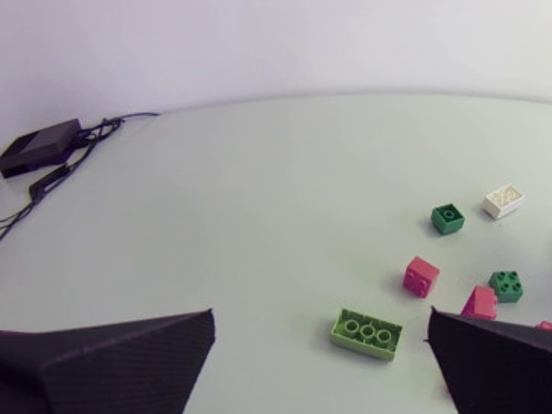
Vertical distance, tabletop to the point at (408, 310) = 0.0 inches
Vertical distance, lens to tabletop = 12.2 inches
